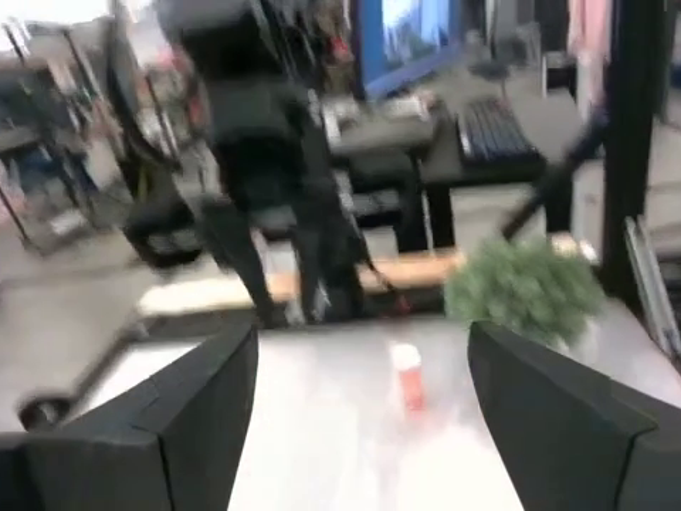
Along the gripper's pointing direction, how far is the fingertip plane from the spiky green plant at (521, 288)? About 30.6 cm
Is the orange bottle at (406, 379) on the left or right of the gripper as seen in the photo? Right
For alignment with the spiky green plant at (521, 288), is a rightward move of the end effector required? Yes
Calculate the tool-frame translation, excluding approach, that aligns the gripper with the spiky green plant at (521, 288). Right by 17.8 cm, down by 12.0 cm
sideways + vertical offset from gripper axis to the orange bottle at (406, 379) Right by 7.6 cm, down by 22.7 cm
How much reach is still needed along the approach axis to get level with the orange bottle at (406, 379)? About 31.4 cm
